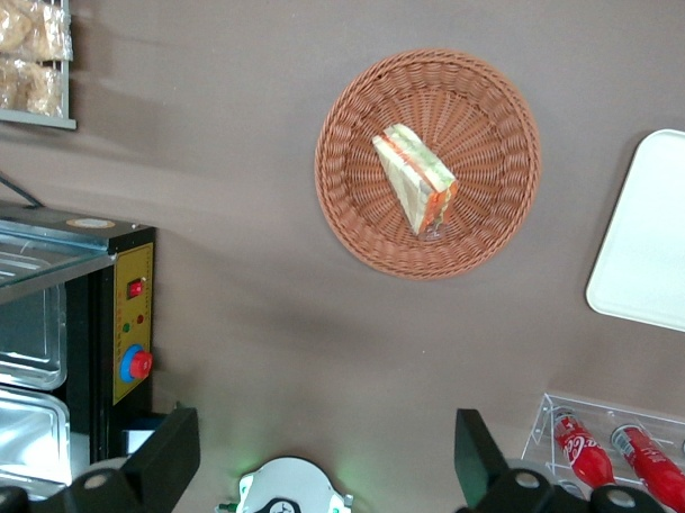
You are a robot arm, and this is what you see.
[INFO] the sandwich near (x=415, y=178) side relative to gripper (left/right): right
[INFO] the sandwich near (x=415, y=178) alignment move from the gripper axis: 7.6cm to the right; 10.7cm up
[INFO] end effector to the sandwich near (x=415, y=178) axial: 37.5cm
